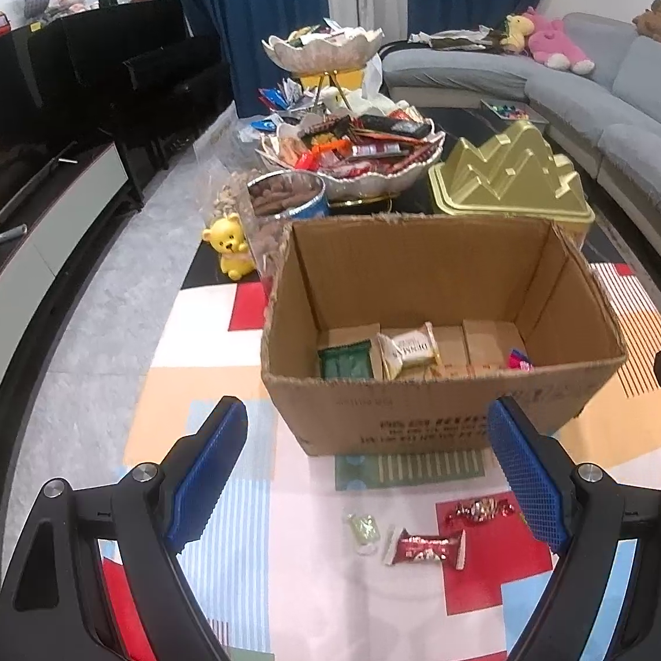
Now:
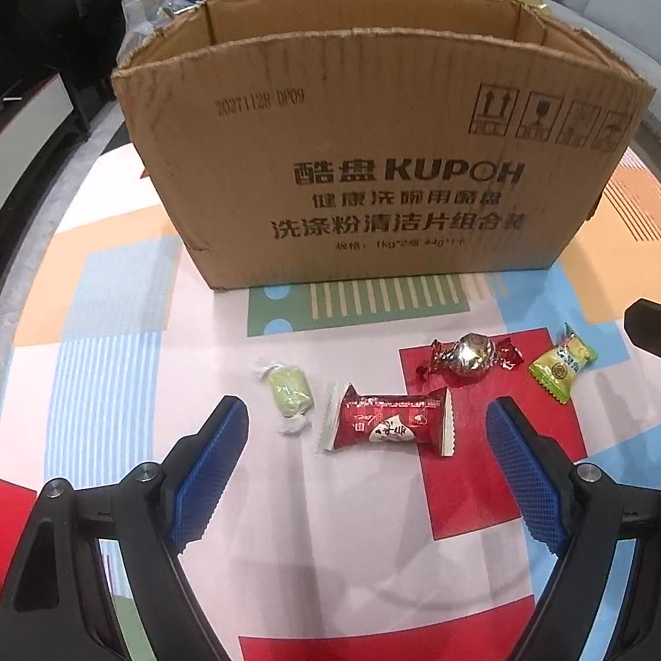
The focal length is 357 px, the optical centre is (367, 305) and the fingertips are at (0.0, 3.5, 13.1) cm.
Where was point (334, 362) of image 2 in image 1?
[394, 511]
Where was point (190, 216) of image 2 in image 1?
[306, 432]
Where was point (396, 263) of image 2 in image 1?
[437, 448]
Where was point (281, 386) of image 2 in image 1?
[360, 526]
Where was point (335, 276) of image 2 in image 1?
[395, 451]
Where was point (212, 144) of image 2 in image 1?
[330, 413]
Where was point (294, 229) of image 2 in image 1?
[374, 440]
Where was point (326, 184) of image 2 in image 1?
[398, 427]
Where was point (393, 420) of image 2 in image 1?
[429, 551]
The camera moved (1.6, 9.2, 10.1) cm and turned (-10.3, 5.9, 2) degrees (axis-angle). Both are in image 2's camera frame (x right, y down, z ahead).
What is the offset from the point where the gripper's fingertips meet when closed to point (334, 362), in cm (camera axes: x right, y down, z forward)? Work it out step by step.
Match in image 1: (394, 511)
Lens distortion: too large to triangulate
Depth by eye ≈ 19.3 cm
Right of the camera = (x - centre x) · depth / focal length = (334 - 367) · 19.3 / 357 = -1.8 cm
Down from the camera = (y - centre y) · depth / focal length = (362 - 305) · 19.3 / 357 = 3.1 cm
Offset = (right, down, depth) - fingertips = (-1.8, 3.1, 19.3) - (0.0, 3.5, 13.1) = (-1.8, -0.4, 6.2) cm
Between the fingers? no
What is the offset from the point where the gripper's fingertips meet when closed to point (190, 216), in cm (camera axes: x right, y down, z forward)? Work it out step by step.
Match in image 1: (306, 432)
Lens distortion: too large to triangulate
Depth by eye ≈ 15.2 cm
Right of the camera ≈ -8.5 cm
Down from the camera ≈ -4.2 cm
Offset = (right, down, depth) - fingertips = (-8.5, -4.2, 15.2) - (0.0, 3.5, 13.1) = (-8.5, -7.7, 2.1) cm
Between the fingers? no
